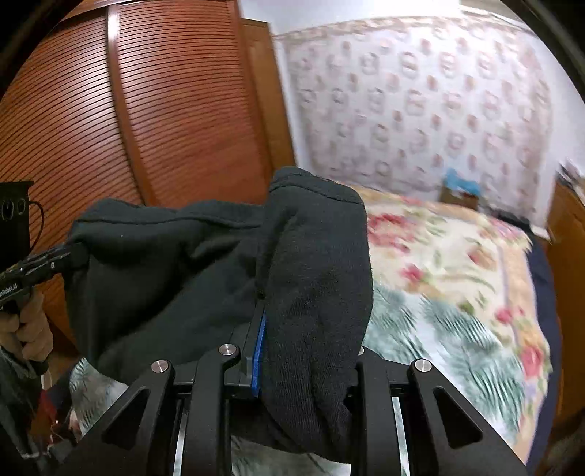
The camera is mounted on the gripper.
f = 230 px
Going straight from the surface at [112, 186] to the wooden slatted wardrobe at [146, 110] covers 322 mm.
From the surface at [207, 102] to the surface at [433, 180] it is 1599 mm.
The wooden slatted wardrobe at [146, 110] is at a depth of 625 mm.
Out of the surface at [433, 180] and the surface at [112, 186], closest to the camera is the surface at [112, 186].
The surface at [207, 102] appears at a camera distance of 825 mm.
